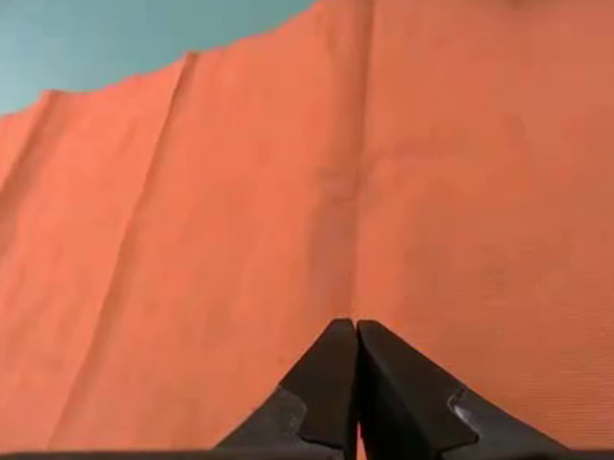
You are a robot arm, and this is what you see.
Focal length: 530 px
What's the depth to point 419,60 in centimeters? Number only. 23.4
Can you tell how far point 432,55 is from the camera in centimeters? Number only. 23.2
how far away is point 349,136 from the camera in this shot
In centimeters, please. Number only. 22.7
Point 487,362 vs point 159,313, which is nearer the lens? point 487,362
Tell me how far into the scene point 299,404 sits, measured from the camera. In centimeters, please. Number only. 6.8
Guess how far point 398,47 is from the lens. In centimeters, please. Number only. 24.4
